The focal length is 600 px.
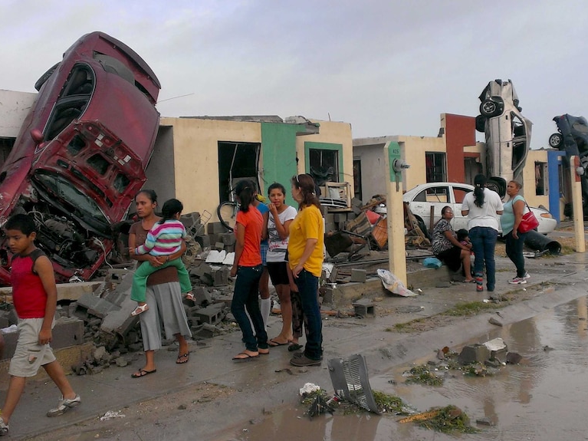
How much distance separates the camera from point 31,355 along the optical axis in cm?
414

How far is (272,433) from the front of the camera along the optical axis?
4268mm

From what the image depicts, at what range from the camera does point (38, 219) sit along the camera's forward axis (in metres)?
8.54

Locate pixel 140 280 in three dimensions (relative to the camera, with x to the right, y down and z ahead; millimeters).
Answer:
(-1356, 529, 5341)

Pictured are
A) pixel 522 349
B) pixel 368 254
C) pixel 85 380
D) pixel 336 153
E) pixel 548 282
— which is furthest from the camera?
pixel 336 153

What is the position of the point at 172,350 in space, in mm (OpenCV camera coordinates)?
(-1232, 1318, 6142)

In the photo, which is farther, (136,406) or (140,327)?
(140,327)

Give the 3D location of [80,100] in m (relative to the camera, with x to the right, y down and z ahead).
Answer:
(-3.50, -1.96, 9.86)

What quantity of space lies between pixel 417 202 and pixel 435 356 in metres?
10.5

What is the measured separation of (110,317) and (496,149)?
19.0 metres

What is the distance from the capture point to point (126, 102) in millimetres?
9939

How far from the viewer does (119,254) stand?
1048 cm

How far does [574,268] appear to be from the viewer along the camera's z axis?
40.3 ft

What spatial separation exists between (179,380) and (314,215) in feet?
6.08

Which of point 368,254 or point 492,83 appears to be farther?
point 492,83

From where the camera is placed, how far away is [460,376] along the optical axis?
5540mm

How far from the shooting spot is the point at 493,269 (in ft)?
30.8

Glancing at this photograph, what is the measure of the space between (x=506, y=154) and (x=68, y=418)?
20628 mm

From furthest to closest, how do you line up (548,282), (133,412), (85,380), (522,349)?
1. (548,282)
2. (522,349)
3. (85,380)
4. (133,412)

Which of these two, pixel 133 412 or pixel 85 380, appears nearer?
pixel 133 412

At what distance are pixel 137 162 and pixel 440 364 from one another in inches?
230

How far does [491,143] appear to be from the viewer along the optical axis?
73.7ft

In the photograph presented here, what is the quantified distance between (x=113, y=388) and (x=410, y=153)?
1682 centimetres
